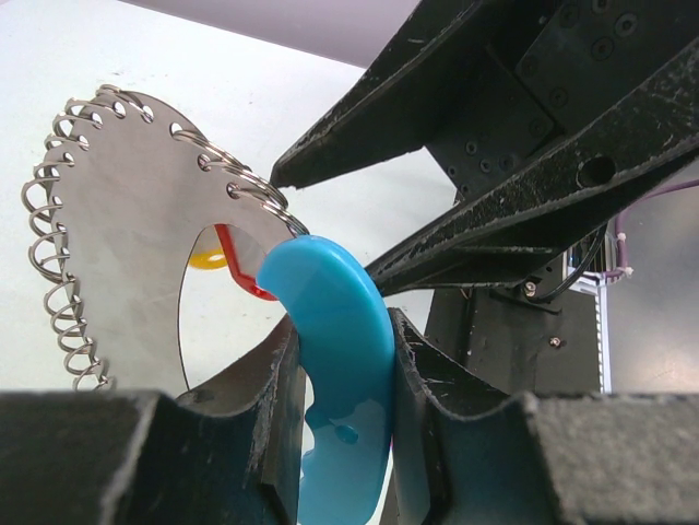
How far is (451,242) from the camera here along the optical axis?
12.9 cm

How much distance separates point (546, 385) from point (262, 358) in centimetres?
33.5

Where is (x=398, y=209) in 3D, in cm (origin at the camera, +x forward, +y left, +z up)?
(47.4, -5.0, 6.2)

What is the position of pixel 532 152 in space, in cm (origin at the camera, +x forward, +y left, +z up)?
(15.2, -6.4, 4.0)

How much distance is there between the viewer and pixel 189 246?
0.131m

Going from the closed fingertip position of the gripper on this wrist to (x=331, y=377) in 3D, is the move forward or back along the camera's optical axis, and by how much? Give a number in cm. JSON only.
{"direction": "back", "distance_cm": 3.2}

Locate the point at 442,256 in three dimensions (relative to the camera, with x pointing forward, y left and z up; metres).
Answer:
(0.136, -0.029, 0.003)

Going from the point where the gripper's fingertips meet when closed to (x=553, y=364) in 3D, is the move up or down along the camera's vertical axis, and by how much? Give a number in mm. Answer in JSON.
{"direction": "down", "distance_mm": 70}

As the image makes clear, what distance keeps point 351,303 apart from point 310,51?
70.8 centimetres

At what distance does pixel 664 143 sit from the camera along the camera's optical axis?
0.340 ft

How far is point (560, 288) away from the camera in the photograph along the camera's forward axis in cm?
42.0

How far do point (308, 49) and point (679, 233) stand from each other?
1.973 feet

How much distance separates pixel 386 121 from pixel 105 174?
0.310 feet

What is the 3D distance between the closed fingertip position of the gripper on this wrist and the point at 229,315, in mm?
249

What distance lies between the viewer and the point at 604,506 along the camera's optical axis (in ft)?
0.097

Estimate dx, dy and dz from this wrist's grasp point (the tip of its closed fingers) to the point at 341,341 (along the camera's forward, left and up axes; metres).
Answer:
(-0.036, 0.001, -0.002)

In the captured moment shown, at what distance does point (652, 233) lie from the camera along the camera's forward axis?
0.495 m

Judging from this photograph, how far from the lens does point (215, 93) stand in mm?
558

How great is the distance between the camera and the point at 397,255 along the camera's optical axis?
5.28 inches

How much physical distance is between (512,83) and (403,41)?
4.2 centimetres

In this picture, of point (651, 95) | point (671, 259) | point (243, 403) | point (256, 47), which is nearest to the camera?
point (243, 403)

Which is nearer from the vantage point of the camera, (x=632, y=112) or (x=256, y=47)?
(x=632, y=112)

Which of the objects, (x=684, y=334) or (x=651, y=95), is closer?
(x=651, y=95)

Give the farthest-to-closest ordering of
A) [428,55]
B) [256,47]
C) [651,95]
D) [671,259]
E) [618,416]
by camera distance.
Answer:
[256,47], [671,259], [428,55], [651,95], [618,416]

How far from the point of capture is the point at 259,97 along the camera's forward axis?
1.851 feet

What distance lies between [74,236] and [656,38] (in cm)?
18.4

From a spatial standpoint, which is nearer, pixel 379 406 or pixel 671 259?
pixel 379 406
